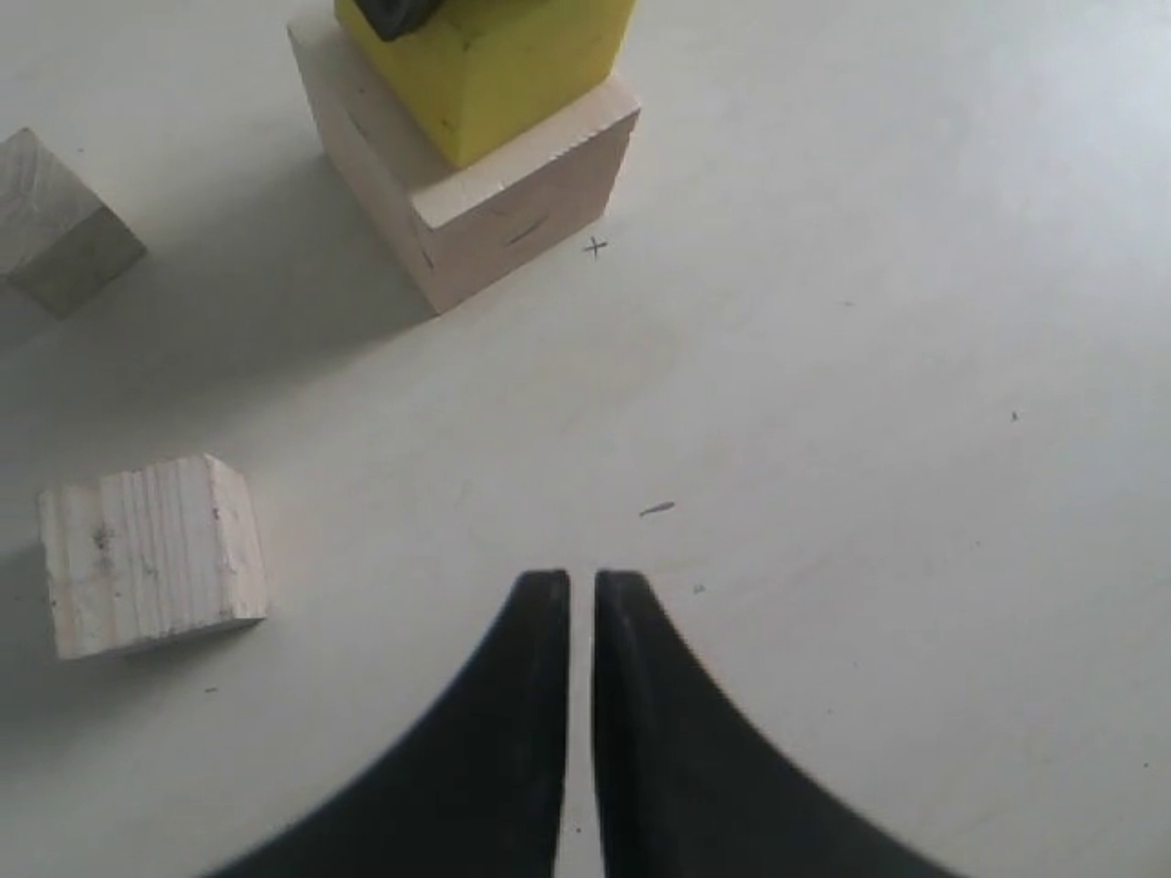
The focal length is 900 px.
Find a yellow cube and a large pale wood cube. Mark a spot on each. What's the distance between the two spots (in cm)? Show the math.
Yellow cube: pixel (489, 68), depth ≈ 21.9 cm
Large pale wood cube: pixel (152, 549), depth ≈ 26.2 cm
Difference in the image plane ≈ 16.0 cm
Depth difference = 26.2 - 21.9 = 4.3 cm
Distance = √(difference in the image plane² + depth difference²) = √(16.0² + 4.3²) = 16.6 cm
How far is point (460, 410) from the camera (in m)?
0.334
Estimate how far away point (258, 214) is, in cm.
34.0
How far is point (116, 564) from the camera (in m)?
0.260
